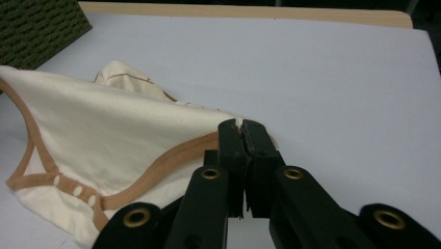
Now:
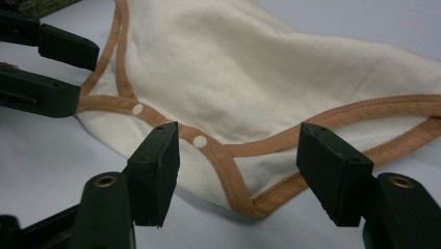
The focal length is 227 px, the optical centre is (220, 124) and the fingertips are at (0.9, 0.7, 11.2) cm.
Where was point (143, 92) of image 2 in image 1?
[61, 163]
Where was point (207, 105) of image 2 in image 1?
[97, 165]
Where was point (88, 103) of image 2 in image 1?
[21, 182]
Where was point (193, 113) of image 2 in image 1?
[92, 174]
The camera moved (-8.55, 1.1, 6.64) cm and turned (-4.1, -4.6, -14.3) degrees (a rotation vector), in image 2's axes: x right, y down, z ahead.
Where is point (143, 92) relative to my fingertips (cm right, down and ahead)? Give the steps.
In image 1: (61, 163)
Lens distortion: small
Without the rotation = (61, 163) rotated by (4.1, 4.6, 14.3) degrees = (85, 109)
Disparity in x = 85 - 143 = -58 px
Pixels from centre = 85 - 220 = -135 px
Depth = (focal length * move right - pixels from centre * move ahead) / disparity = (227 * (-8.55) - (-135) * 6.64) / (-58) = (-1940.85 - (-896.4)) / (-58) = -1044.45 / (-58) = 18.0 cm
Right of the camera = (x - centre x) * depth / focal length = (143 - 220) * 18.0 / 227 = -6.1 cm
Down from the camera = (y - centre y) * depth / focal length = (92 - 124) * 18.0 / 227 = -2.5 cm
Offset = (right, down, depth) - fingertips = (-6.1, -2.5, 18.0) - (0.9, 0.7, 11.2) = (-7.0, -3.2, 6.8) cm
Would the fingertips close on that exact spot? no
